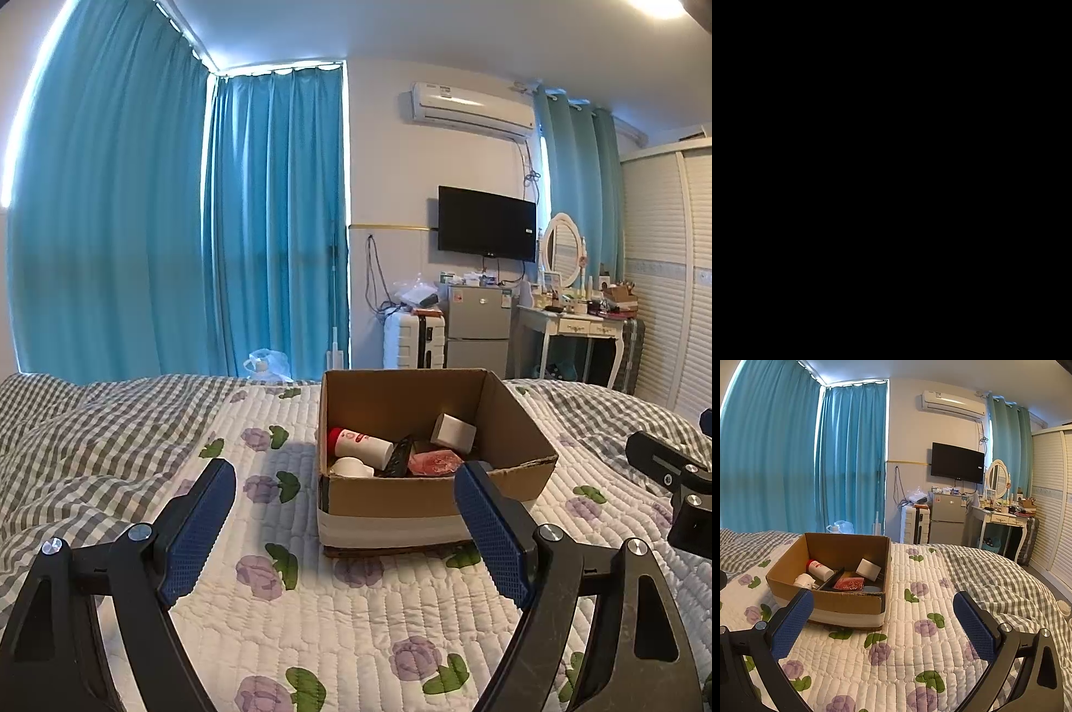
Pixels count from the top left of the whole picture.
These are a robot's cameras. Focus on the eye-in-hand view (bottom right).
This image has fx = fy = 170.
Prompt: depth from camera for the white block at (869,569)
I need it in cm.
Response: 39 cm

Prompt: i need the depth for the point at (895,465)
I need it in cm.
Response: 199 cm

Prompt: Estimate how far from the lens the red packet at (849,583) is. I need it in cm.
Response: 36 cm

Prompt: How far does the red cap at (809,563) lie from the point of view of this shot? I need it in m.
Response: 0.39 m

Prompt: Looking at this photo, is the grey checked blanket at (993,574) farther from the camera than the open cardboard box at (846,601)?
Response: yes

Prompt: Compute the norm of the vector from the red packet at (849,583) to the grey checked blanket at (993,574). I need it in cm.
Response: 37 cm

